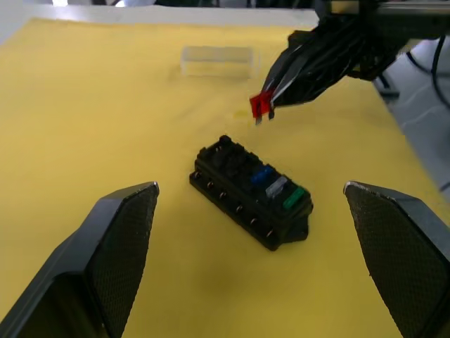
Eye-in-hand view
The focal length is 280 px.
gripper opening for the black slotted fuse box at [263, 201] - 5 centimetres
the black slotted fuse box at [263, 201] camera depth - 18 centimetres
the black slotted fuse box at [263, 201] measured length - 10 centimetres
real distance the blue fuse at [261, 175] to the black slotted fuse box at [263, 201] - 2 centimetres
